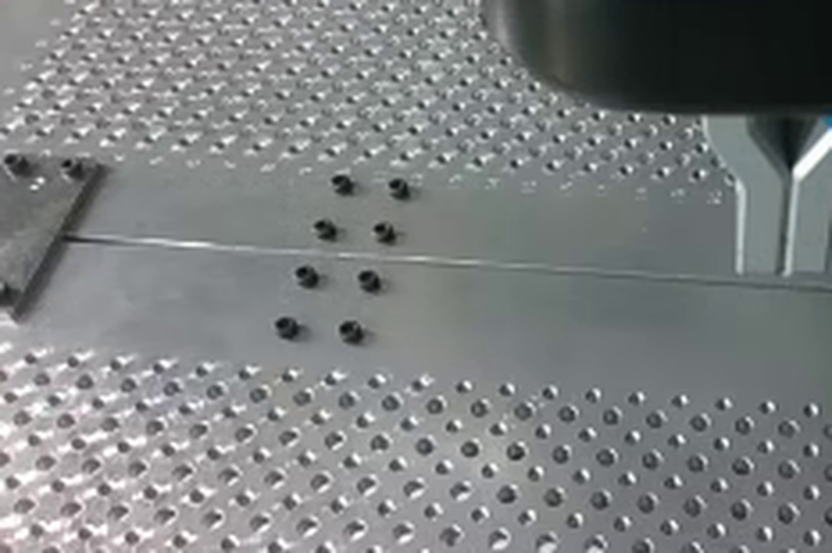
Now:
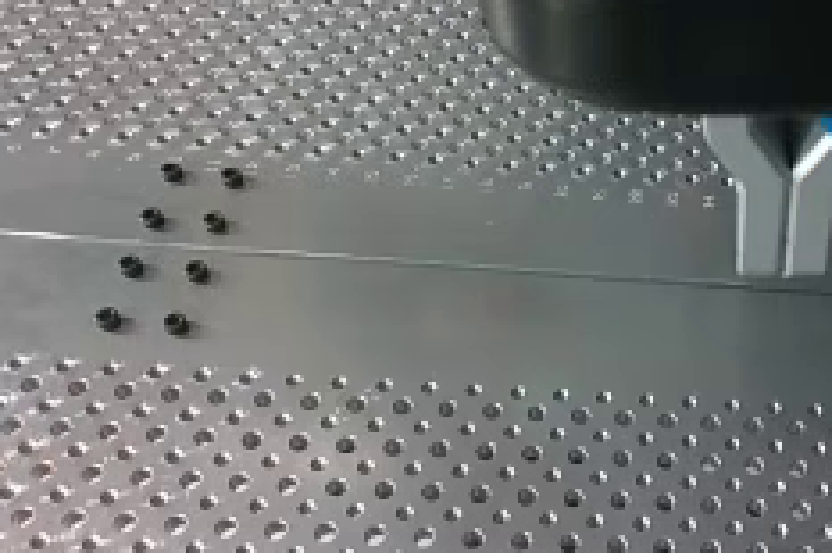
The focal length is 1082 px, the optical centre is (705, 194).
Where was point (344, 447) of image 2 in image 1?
[514, 454]
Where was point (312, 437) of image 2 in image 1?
[483, 443]
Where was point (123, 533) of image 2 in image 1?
[306, 537]
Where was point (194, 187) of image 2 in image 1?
[363, 198]
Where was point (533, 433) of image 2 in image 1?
[697, 443]
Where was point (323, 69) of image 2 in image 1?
[480, 81]
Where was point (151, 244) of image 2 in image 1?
[324, 254]
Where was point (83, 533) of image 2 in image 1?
[269, 536]
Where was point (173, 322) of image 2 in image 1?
[347, 330]
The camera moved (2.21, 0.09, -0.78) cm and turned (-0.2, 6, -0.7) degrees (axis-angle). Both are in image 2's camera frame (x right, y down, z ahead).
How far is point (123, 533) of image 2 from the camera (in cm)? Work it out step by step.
In image 1: (306, 537)
Lens distortion: small
Without the rotation = (306, 537) rotated by (0.2, -6, 0.7) degrees = (168, 543)
Disparity in x = 168 - 123 = 45 px
Pixels from centre = 168 - 705 = -537 px
Depth = (focal length * move right - pixels from centre * move ahead) / disparity = (1082 * 2.21 - (-537) * (-0.78)) / 45 = (2391.22 - 418.86) / 45 = 1972.36 / 45 = 43.8 cm
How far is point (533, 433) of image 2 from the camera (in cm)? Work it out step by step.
In image 1: (697, 443)
Lens distortion: small
Without the rotation = (697, 443) rotated by (0.2, -6, 0.7) degrees = (580, 440)
Disparity in x = 580 - 533 = 47 px
Pixels from centre = 580 - 705 = -125 px
Depth = (focal length * move right - pixels from centre * move ahead) / disparity = (1082 * 2.21 - (-125) * (-0.78)) / 47 = (2391.22 - 97.5) / 47 = 2293.72 / 47 = 48.8 cm
